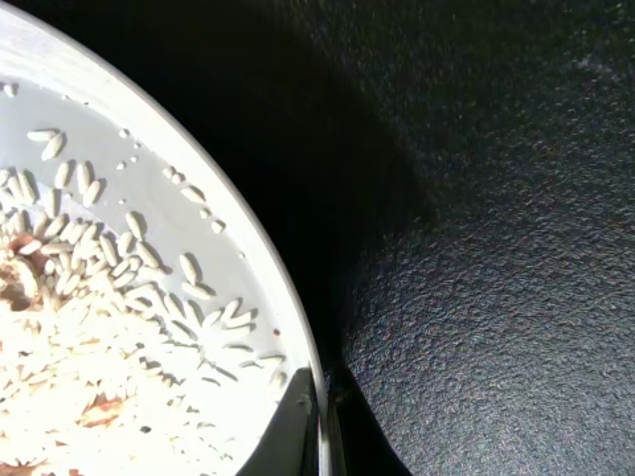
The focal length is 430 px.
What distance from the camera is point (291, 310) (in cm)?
9.3

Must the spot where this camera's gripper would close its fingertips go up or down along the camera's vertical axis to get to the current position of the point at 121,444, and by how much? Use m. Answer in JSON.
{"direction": "down", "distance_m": 0.017}

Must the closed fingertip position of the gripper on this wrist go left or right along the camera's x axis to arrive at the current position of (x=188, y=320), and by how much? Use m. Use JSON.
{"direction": "left", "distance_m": 0.030}

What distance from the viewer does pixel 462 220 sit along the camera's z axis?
0.290 ft

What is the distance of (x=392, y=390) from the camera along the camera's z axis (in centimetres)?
10.3

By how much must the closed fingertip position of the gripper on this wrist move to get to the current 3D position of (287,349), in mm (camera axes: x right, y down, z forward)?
(-8, -9, 2)

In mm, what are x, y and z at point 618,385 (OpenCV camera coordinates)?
(66, 32, 92)

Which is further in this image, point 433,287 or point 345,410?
point 433,287

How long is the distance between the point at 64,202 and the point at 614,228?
11.6 cm

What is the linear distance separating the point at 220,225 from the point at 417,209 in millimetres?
42

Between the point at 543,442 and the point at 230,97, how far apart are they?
4.18 inches

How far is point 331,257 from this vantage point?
0.315 ft

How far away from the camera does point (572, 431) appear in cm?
9.7

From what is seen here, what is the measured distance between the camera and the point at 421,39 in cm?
8.0

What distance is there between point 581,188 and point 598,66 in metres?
0.022

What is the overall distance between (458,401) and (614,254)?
0.154 ft

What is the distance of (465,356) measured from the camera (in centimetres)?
9.7

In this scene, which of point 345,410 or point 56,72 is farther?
point 56,72

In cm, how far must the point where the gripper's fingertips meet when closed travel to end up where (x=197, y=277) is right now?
3.8

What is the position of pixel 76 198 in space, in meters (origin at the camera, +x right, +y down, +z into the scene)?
(-0.054, -0.009, 0.096)

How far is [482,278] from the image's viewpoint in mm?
91

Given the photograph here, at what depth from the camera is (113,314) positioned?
0.099m

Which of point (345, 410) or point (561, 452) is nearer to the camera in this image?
point (345, 410)

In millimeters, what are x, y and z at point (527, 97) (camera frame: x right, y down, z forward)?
(40, -27, 80)

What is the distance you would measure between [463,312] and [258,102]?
6.3cm
